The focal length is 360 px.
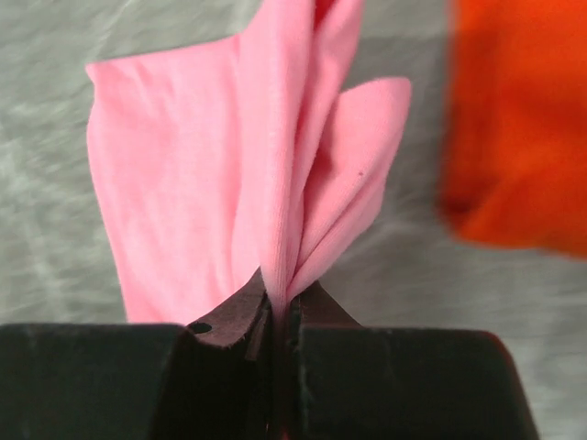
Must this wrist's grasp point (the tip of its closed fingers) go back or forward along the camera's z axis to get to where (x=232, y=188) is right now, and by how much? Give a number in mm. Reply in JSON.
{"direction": "forward", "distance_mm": 69}

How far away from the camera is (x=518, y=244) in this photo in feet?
0.556

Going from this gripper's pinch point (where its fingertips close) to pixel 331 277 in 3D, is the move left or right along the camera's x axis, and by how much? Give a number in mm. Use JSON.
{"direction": "right", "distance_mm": 25}

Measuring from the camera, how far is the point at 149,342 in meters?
0.033

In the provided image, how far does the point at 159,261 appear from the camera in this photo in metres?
0.241

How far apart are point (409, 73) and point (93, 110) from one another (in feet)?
0.667

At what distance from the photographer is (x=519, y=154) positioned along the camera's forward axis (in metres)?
0.162

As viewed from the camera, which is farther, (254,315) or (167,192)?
(167,192)

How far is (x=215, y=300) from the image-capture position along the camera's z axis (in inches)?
9.06

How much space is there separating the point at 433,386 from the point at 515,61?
168 mm

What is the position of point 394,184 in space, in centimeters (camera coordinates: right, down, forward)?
(5.5, -2.0, 21.1)

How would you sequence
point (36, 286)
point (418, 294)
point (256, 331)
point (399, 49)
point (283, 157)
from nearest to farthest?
point (256, 331) < point (283, 157) < point (399, 49) < point (418, 294) < point (36, 286)

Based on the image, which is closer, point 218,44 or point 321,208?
point 321,208

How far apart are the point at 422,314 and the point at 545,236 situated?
0.281ft

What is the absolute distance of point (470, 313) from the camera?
0.709 ft

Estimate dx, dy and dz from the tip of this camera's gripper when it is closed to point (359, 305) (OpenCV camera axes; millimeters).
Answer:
(43, 38, 82)

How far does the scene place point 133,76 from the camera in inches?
9.03

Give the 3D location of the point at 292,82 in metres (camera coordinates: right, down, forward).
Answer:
(-0.002, -0.040, 0.105)

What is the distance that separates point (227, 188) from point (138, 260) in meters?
0.086

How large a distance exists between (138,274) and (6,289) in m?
0.148

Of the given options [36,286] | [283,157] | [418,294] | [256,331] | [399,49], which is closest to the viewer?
[256,331]

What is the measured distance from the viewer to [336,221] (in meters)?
0.112

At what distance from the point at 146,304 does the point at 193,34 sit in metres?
0.182

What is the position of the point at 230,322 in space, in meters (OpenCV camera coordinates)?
(-0.015, 0.023, 0.080)

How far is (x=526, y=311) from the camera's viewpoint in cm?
20.8

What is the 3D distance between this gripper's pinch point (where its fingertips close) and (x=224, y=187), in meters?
0.089

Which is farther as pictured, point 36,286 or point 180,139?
point 36,286
